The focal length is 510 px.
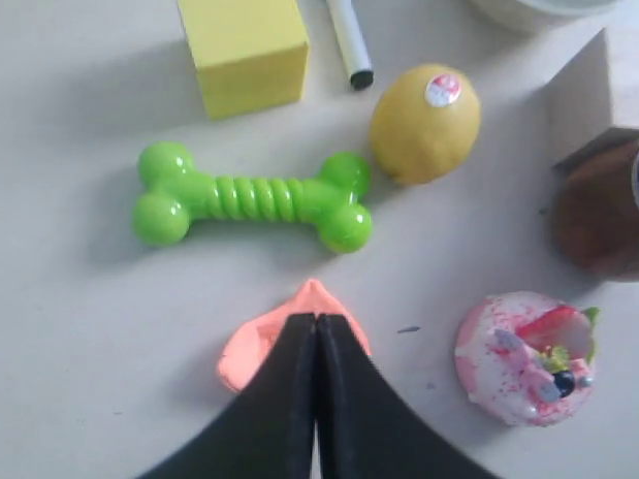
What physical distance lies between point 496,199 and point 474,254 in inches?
1.54

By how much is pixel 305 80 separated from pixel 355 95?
0.03 meters

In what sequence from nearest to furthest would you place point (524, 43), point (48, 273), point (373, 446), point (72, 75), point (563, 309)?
point (373, 446) → point (563, 309) → point (48, 273) → point (72, 75) → point (524, 43)

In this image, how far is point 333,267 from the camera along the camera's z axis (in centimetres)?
30.1

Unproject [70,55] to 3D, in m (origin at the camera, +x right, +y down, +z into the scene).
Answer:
(-0.152, -0.113, 0.308)

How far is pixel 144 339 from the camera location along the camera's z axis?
0.28 m

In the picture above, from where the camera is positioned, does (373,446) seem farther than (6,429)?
No

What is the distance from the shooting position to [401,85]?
10.63 inches

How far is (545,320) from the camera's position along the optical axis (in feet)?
0.85

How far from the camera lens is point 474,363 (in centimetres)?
26.8

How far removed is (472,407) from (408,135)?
15.6 cm

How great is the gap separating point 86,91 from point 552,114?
296mm

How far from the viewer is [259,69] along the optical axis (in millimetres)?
271

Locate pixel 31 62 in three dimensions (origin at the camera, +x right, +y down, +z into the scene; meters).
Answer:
(-0.174, -0.107, 0.305)

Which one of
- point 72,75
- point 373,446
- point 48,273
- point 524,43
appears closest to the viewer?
point 373,446

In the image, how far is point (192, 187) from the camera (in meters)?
0.27

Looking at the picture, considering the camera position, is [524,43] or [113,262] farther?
[524,43]

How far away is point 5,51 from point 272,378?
0.32 m

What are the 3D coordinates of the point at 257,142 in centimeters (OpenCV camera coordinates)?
(-3.8, -6.0, 31.2)

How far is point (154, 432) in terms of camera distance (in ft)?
0.89

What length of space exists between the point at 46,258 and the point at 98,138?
0.07 meters

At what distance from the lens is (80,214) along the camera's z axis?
290 millimetres
